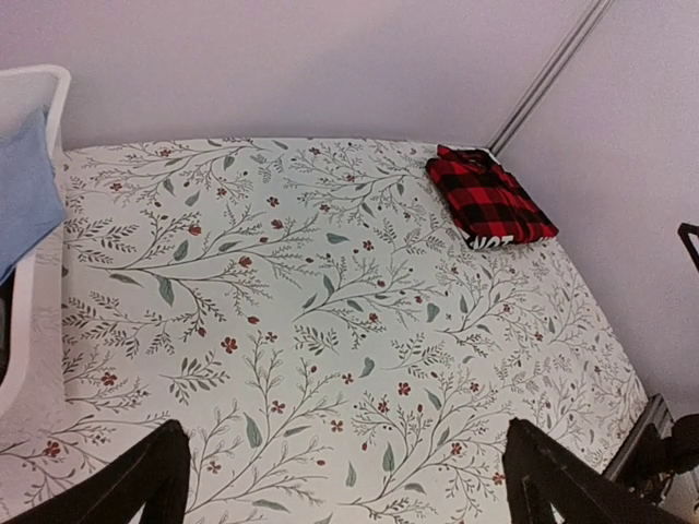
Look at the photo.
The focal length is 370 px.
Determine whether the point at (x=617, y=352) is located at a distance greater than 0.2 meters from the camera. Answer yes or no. yes
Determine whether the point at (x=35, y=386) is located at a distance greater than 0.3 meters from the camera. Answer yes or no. no
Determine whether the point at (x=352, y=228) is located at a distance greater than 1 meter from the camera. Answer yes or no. no
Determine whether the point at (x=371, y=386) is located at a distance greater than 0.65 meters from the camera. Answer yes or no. no
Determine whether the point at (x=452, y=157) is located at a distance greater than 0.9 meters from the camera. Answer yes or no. no
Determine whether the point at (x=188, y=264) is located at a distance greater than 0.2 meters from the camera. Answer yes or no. yes
